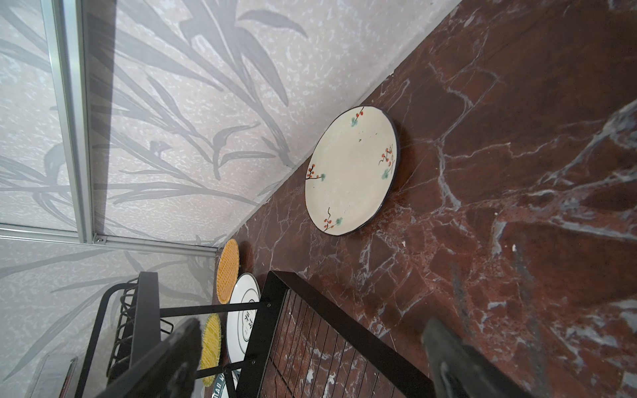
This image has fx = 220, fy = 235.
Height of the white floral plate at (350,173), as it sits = 1.7 centimetres
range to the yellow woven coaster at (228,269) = 71.2 centimetres
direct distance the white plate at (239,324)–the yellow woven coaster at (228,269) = 18.1 centimetres
